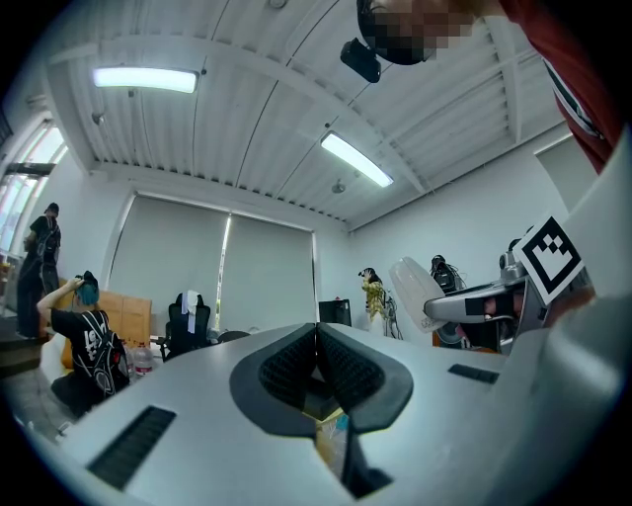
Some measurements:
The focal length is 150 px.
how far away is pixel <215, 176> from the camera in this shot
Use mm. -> 2246 mm
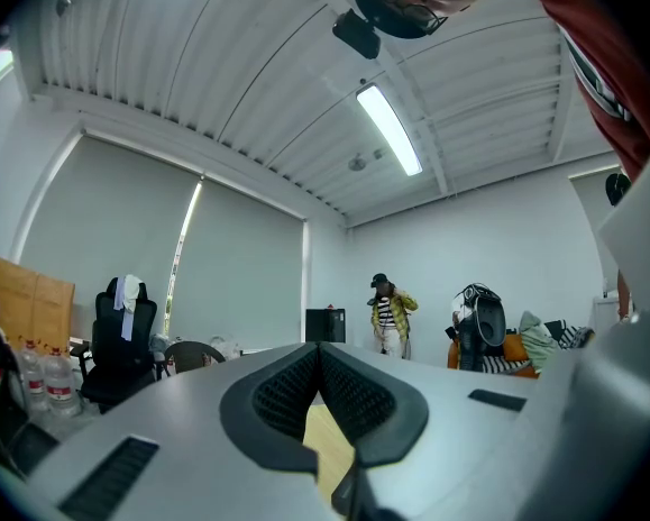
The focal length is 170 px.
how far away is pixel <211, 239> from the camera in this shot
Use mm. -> 1965 mm
